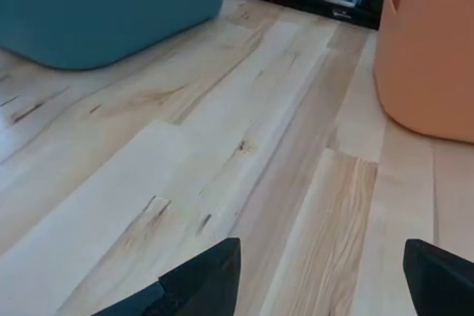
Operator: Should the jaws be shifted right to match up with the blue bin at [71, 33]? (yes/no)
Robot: No.
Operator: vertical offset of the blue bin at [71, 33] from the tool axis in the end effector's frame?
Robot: Shift 8.3 cm up.
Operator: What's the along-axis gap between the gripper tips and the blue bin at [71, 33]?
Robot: It's 19.8 cm.
